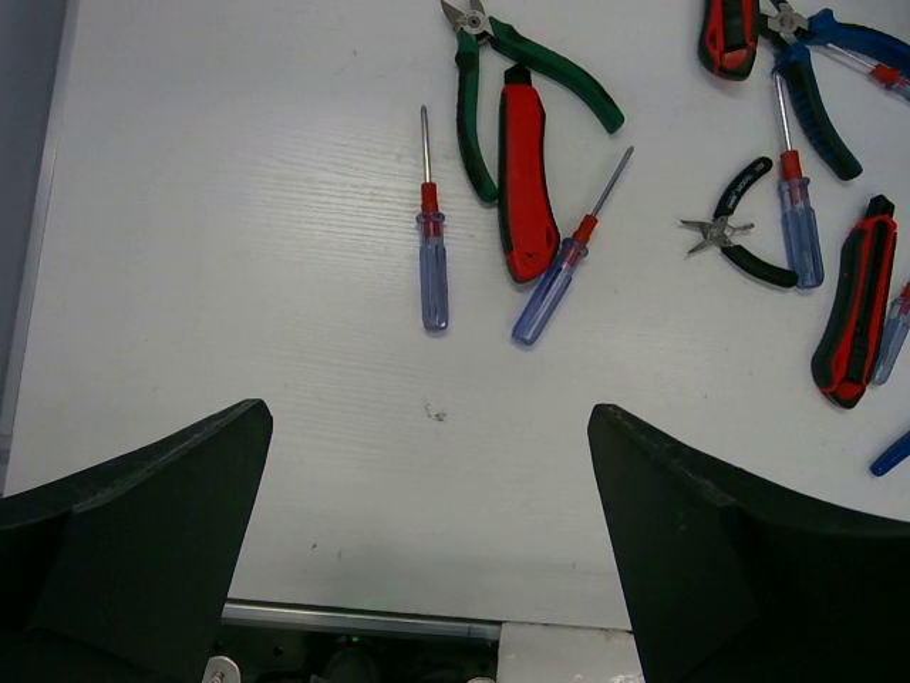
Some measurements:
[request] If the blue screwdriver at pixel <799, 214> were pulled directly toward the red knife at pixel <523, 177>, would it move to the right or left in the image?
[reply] Left
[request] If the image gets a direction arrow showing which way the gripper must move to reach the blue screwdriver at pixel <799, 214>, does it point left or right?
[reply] Right
